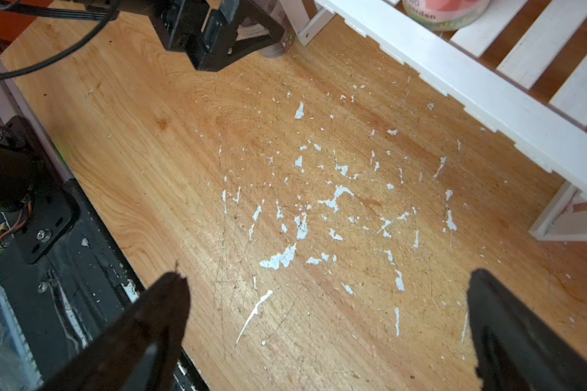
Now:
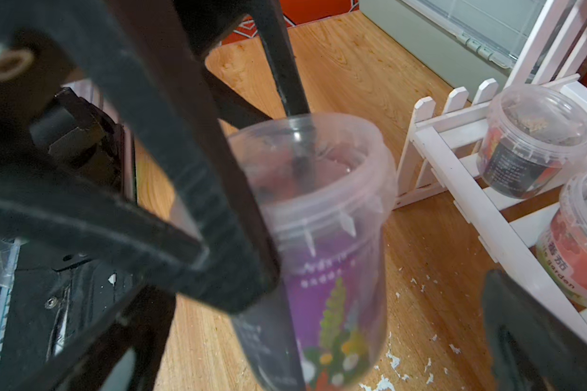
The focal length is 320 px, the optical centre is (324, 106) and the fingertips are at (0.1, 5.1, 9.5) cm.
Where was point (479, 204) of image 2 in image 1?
out of view
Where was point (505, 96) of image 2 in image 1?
out of view
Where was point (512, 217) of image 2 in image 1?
out of view
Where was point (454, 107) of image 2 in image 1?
out of view
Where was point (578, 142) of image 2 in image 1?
out of view
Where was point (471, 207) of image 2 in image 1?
out of view
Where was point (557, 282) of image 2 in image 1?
[422, 22]
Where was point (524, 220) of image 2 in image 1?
out of view
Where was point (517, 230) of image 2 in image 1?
out of view
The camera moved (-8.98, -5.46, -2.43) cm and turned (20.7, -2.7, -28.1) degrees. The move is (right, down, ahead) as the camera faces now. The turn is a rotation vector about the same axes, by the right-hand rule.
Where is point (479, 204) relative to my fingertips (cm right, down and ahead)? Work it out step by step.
Same point in image 1: out of view, so can't triangulate
Depth ≈ 25.4 cm
Right of the camera ≈ 12.3 cm
Down from the camera ≈ 7.2 cm
Offset = (right, down, depth) - fingertips = (12.3, 7.2, 25.4) - (0.1, 5.1, 9.5) = (12.2, 2.1, 15.9) cm
Would the fingertips close on that exact spot? no
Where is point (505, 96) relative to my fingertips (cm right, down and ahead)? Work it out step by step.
Same point in image 1: out of view, so can't triangulate
Depth ≈ 25.8 cm
Right of the camera ≈ 14.7 cm
Down from the camera ≈ -0.7 cm
Offset = (right, down, depth) - fingertips = (14.7, -0.7, 25.8) - (0.1, 5.1, 9.5) = (14.6, -5.8, 16.3) cm
Would the fingertips close on that exact spot? no
